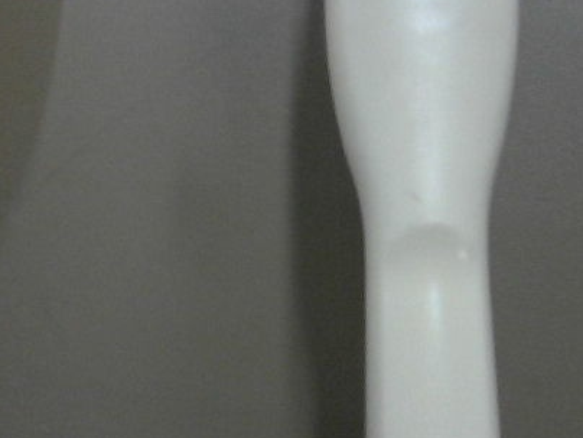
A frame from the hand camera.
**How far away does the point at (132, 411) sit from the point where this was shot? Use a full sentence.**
In this image, the depth of the point at (132, 411) is roughly 28.6 centimetres.

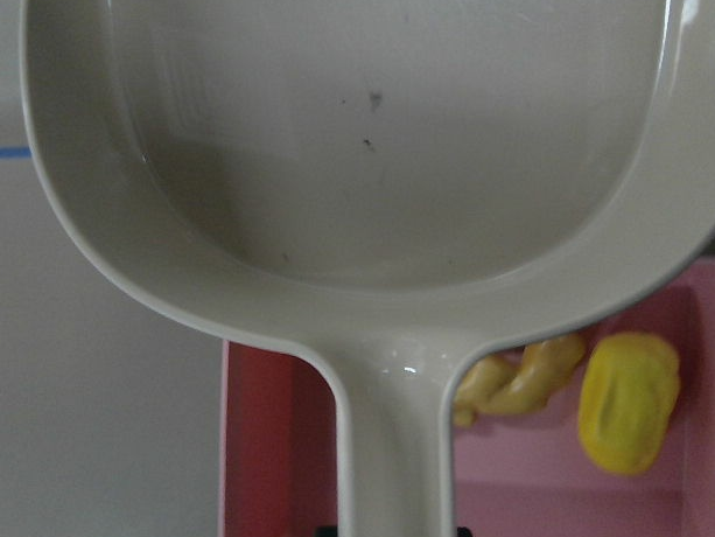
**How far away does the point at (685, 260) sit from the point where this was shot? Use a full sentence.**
In this image, the depth of the point at (685, 260) is roughly 13.3 centimetres.

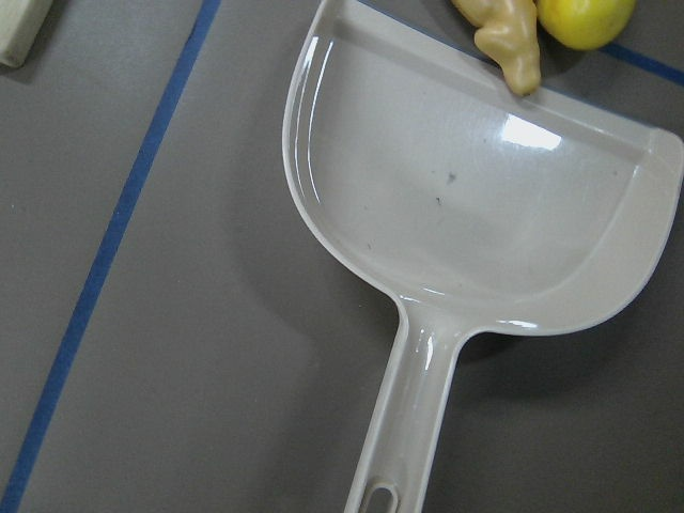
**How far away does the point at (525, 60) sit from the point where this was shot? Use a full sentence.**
In this image, the depth of the point at (525, 60) is roughly 29.7 centimetres.

